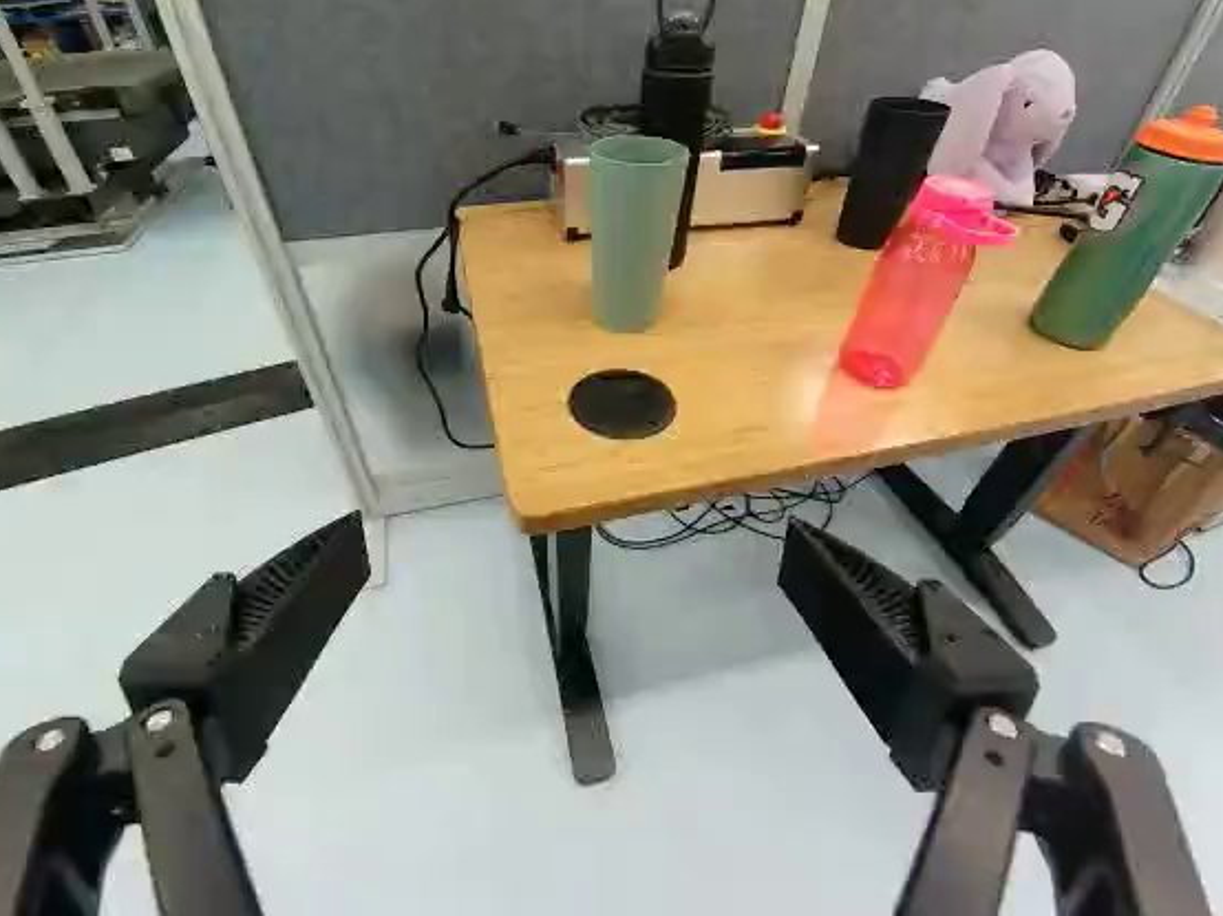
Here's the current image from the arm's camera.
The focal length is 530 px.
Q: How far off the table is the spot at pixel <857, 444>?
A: 0.000 m
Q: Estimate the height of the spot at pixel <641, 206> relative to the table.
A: 0.133 m
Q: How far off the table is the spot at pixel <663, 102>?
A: 0.181 m
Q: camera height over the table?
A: 0.302 m
